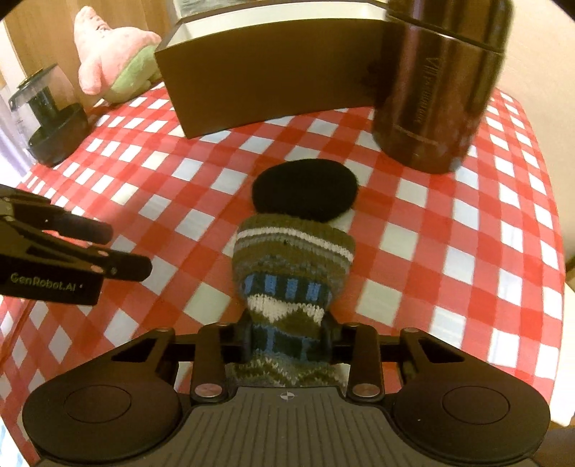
the brown open box at pixel (272, 72) farther than the dark metal canister at pixel (435, 89) by: 7.4 cm
foreground pick, the red-checked tablecloth at pixel (449, 259) vs the point at (213, 113): the red-checked tablecloth at pixel (449, 259)
distance between the red-checked tablecloth at pixel (449, 259) and the point at (156, 161): 31.1 cm
estimated 3D distance, the brown open box at pixel (272, 72) to the dark metal canister at pixel (435, 89): 16.0 cm
lens-to-point at (156, 161) distance: 27.3 cm
dist the point at (213, 113) to the point at (306, 60): 11.5 cm
